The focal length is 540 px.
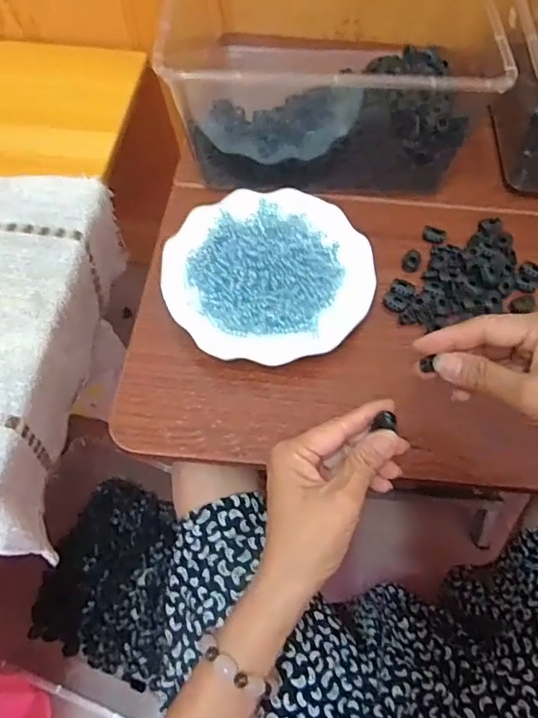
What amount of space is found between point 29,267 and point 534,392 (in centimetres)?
46.5

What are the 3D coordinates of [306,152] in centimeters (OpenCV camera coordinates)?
(3.7, -20.4, 51.7)

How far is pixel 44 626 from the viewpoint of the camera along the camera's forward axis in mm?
817

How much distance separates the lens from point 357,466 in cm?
35.1

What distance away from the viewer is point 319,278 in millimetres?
479

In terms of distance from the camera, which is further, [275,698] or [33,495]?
[33,495]

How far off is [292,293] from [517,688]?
1.272ft

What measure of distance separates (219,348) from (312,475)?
144 mm

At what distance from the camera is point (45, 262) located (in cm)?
54.2

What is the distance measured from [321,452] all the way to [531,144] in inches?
14.74

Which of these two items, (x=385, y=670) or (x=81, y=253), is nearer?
(x=385, y=670)

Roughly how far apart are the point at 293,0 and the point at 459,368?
54.9 centimetres

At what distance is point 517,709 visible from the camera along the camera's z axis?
1.523 feet

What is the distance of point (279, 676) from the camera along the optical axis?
1.498 feet

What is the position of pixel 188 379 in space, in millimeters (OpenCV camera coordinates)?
(-67, 15, 465)

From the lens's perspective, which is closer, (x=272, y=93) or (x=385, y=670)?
(x=385, y=670)

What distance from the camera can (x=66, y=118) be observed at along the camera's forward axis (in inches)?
34.44

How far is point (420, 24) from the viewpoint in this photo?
0.636m

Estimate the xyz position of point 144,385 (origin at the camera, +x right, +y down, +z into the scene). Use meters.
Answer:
(-0.103, 0.019, 0.458)

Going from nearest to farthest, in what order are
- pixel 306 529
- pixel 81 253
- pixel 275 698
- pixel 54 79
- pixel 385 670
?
pixel 306 529
pixel 275 698
pixel 385 670
pixel 81 253
pixel 54 79

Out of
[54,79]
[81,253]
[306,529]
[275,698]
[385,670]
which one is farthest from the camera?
[54,79]

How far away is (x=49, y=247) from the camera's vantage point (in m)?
0.551

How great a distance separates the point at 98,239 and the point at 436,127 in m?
0.370
